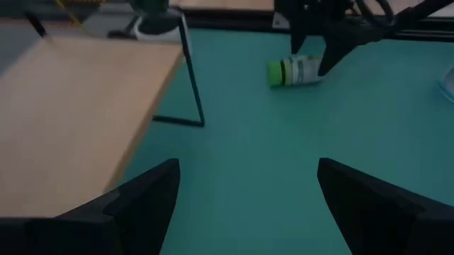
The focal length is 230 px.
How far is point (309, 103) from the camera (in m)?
0.385
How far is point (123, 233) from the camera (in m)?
0.062
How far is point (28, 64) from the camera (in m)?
0.265
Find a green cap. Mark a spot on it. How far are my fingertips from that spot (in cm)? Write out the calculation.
Where the fingertips would meet: at (250, 169), depth ≈ 11.0 cm
Green cap: at (274, 71), depth ≈ 38.3 cm
Ahead = object depth - fingertip depth = 38.3 - 11.0 = 27.3 cm
Right of the fingertips ≈ 6.6 cm
Down from the fingertips ≈ -11.7 cm
Total distance = sqrt(ahead^2 + right^2 + down^2) = sqrt(27.3^2 + 6.6^2 + (-11.7)^2) = 30.4 cm
